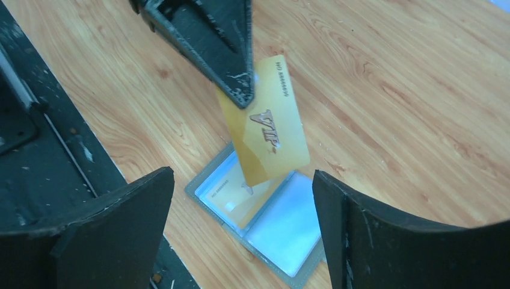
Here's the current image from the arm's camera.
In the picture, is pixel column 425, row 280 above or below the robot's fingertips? below
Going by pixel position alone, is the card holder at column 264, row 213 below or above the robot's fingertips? below
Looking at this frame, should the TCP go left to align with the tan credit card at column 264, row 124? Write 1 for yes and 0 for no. 0
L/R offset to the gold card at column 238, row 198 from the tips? 0.9 centimeters to the left
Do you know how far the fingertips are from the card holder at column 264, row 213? ~14.1 centimeters
